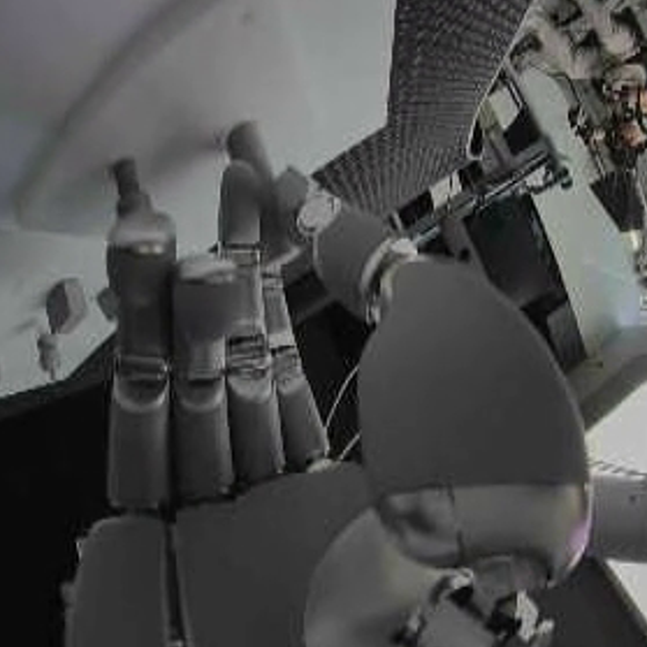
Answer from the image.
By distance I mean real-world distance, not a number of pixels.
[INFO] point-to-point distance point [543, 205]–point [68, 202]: 3.647 m
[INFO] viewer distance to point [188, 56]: 0.075 m
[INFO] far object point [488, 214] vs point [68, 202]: Point [488, 214]
